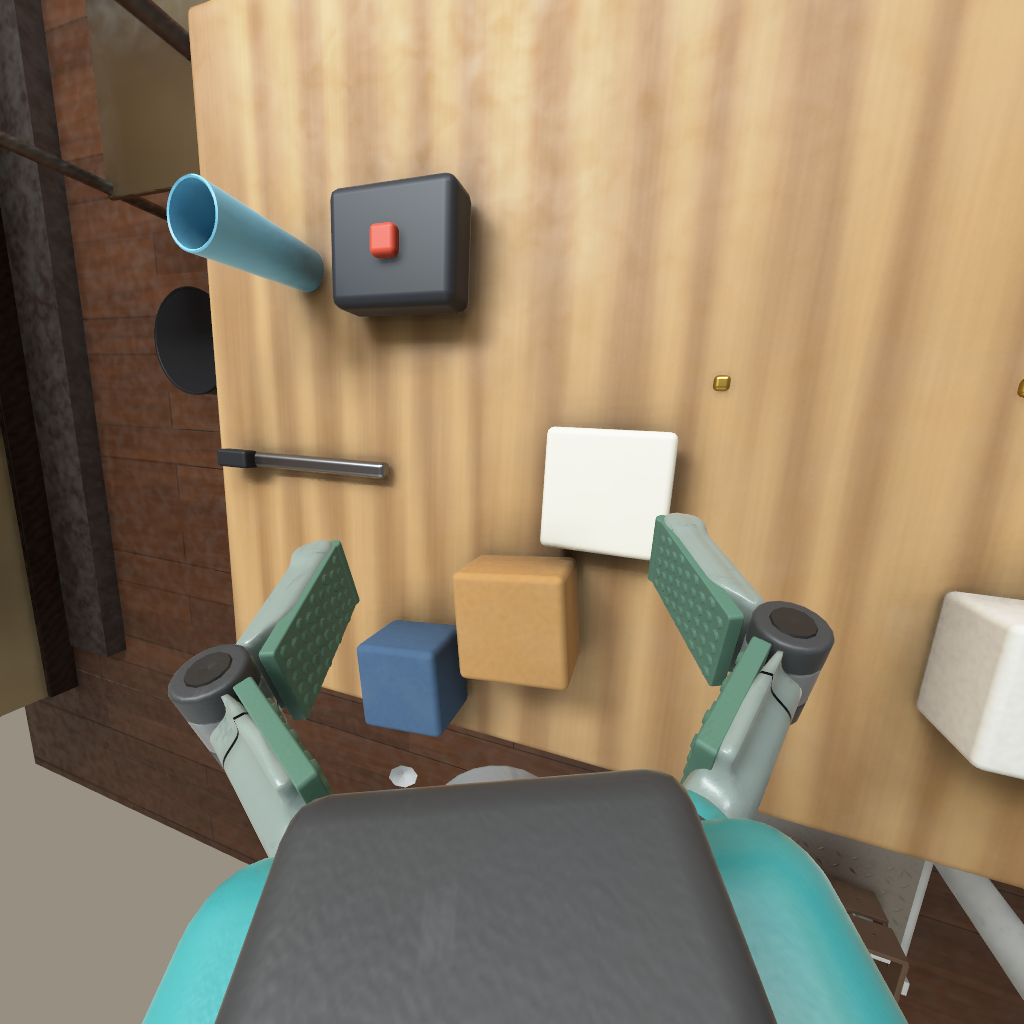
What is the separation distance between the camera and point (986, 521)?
239 mm

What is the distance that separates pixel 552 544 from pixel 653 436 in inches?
3.88

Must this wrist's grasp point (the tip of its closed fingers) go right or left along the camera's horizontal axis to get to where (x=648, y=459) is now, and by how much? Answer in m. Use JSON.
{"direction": "right", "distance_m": 0.090}

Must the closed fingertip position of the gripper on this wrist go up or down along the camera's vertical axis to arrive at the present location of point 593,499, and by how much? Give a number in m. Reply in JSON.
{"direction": "up", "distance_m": 0.023}

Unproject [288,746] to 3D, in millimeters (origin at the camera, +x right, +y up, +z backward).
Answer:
(-39, -41, -73)

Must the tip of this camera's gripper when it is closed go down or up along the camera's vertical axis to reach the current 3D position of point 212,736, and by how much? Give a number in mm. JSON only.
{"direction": "down", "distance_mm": 31}

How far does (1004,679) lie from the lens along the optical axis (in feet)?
0.671

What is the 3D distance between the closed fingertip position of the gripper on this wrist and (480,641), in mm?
175

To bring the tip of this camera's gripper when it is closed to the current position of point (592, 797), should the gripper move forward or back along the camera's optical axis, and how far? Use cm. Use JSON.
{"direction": "back", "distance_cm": 10.4}

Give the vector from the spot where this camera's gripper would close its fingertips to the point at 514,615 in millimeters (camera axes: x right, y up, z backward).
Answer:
(5, -55, -146)

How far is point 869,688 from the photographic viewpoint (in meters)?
0.271

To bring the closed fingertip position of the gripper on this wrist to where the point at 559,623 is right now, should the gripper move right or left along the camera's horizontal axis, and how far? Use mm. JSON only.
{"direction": "right", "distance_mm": 34}

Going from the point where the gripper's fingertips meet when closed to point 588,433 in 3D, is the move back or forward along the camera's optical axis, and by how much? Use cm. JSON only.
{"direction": "forward", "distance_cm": 14.1}

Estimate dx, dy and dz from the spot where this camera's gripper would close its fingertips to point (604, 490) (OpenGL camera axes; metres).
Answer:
(0.065, 0.029, -0.144)

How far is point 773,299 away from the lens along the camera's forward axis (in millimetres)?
253

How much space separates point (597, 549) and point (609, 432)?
79 millimetres

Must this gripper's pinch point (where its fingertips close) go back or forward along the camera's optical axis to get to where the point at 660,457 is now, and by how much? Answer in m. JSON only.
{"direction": "forward", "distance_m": 0.129}

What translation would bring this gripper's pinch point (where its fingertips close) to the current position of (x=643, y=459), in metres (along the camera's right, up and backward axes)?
(0.087, 0.048, -0.133)

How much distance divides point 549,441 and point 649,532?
9.0cm

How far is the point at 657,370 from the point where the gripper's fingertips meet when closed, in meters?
0.206
